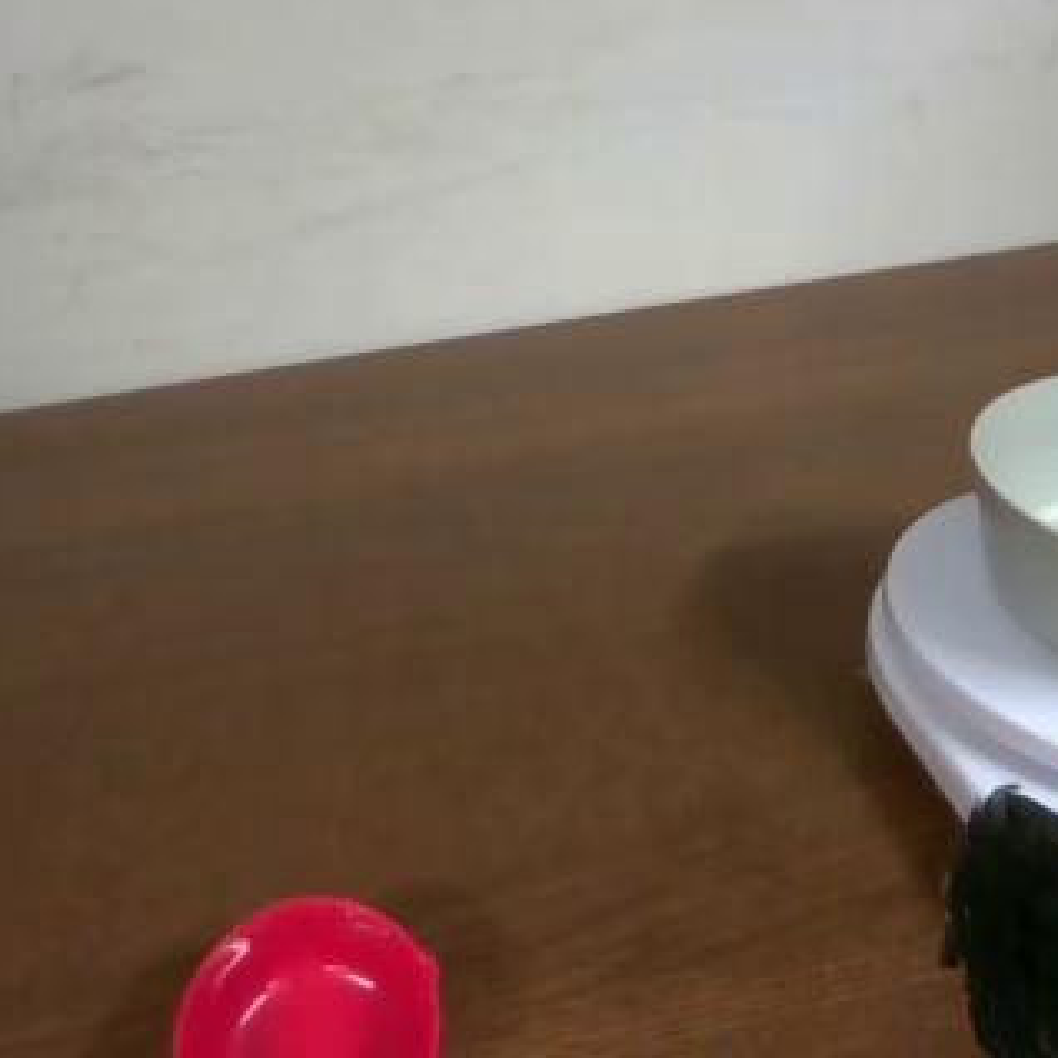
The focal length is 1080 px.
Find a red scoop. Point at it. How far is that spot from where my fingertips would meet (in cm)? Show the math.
Where the fingertips would meet: at (457, 843), depth ≈ 9.5 cm
Red scoop: at (314, 986), depth ≈ 25.7 cm
Forward = object depth − fingertip depth = 25.7 − 9.5 = 16.2 cm
Right of the fingertips ≈ -3.6 cm
Down from the fingertips ≈ 9.2 cm
Straight-line distance = √(forward² + right² + down²) = √(16.2² + (-3.6)² + 9.2²) = 19.0 cm
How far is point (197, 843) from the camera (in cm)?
32.2
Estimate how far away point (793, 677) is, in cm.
36.2
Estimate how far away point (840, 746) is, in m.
0.33
